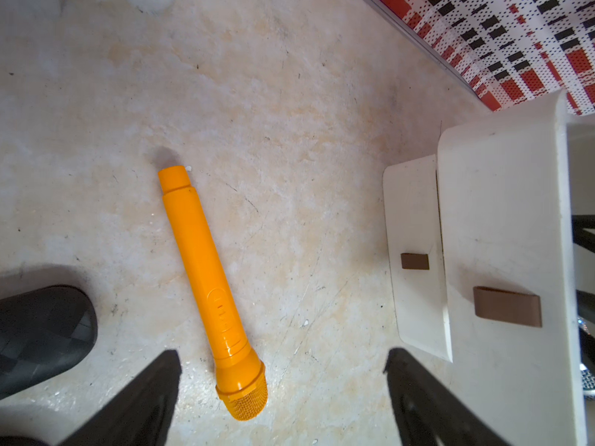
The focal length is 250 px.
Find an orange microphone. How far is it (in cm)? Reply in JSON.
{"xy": [205, 278], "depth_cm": 23.0}
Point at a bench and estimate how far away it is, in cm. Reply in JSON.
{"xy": [270, 115], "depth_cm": 30.2}
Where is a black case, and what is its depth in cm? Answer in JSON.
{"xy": [7, 332], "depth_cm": 16.5}
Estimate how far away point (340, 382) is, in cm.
34.1
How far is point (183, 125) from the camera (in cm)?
25.4
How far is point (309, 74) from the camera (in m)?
0.332
